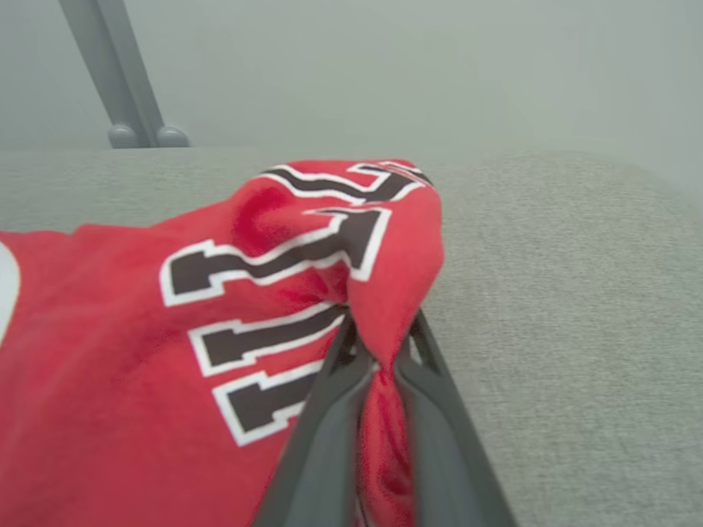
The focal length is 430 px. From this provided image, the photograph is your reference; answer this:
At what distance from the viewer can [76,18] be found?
0.501 meters

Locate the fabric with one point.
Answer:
(116, 358)

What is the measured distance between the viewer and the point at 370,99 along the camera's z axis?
1.807 feet

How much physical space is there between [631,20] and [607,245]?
1.322ft

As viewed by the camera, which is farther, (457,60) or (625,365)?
(457,60)

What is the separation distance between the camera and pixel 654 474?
0.142 meters

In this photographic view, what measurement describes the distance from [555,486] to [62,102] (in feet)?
2.250

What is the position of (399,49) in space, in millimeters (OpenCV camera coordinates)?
(57, -252, 508)

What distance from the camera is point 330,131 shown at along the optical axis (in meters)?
0.584

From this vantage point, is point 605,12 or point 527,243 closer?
point 527,243

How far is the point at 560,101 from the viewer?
21.39 inches

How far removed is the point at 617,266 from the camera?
21.8 cm

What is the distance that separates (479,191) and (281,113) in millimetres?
379

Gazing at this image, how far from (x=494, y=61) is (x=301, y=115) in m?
0.249

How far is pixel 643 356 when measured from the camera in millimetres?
178

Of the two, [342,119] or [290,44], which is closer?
[290,44]

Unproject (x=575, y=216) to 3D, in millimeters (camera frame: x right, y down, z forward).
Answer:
(134, -28, 250)

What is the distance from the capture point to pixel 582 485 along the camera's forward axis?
0.140 meters
